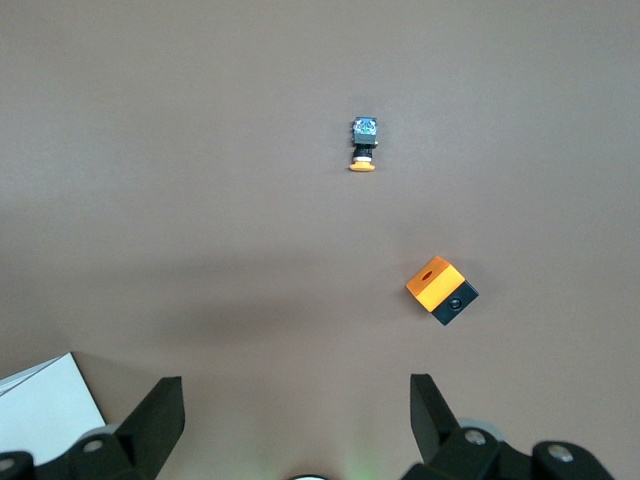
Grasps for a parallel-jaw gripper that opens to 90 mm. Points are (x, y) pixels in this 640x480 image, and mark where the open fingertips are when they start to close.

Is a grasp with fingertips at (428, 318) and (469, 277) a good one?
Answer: Yes

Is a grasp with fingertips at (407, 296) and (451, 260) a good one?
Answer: Yes

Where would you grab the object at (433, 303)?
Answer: [[431, 318], [457, 267]]

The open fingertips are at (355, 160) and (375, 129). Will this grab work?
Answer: No

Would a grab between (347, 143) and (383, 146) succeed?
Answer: Yes

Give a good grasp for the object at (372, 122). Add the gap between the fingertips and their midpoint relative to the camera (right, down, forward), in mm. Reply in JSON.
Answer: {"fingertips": [[347, 144], [383, 145]], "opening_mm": 56, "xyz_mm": [67, -152, 610]}

